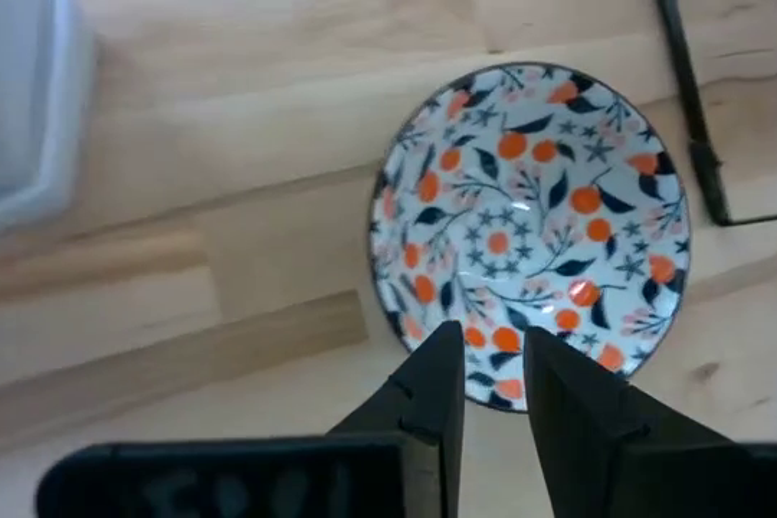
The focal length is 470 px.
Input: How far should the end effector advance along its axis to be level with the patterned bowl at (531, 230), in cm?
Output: About 11.3 cm
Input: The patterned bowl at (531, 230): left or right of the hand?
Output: Right
